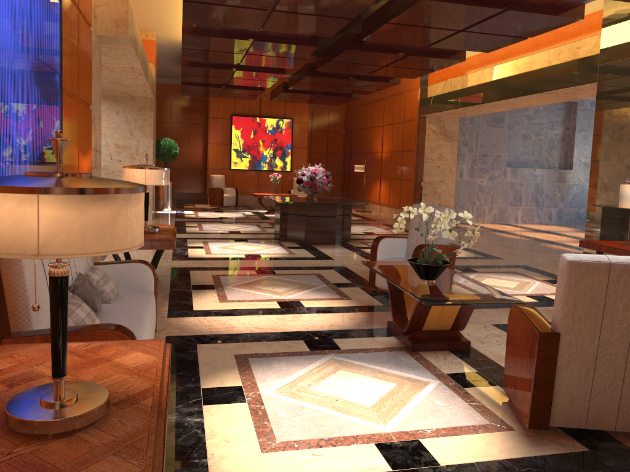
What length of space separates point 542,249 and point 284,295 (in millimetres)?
6203

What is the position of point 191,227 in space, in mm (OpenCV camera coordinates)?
(-2532, 276, 11134)

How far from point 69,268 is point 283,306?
2413 millimetres

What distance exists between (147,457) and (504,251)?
890cm

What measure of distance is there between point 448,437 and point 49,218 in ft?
7.42

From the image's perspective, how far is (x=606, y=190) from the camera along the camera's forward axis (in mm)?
7818

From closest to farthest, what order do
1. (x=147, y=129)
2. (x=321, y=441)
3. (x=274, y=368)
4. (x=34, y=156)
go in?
(x=321, y=441) → (x=34, y=156) → (x=274, y=368) → (x=147, y=129)

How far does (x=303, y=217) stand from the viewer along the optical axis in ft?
30.9

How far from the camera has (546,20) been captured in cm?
684

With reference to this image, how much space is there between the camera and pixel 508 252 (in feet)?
30.8

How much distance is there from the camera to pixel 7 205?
50.1 inches

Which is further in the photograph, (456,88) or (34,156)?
(456,88)

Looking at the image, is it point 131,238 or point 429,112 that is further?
point 429,112

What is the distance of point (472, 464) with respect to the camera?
2.51 meters

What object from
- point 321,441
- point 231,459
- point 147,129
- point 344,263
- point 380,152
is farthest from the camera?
point 380,152

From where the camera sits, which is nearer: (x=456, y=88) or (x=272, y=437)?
(x=272, y=437)

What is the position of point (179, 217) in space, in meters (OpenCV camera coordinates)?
(-3.23, 0.09, 12.98)

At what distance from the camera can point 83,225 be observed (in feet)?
4.34

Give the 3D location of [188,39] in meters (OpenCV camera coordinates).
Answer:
(-2.02, -2.79, 8.69)

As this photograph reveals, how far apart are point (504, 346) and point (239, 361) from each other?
2.06 metres

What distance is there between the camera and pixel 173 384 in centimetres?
329

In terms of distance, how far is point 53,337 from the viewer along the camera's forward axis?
4.94 ft

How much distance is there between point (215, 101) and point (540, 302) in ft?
43.9
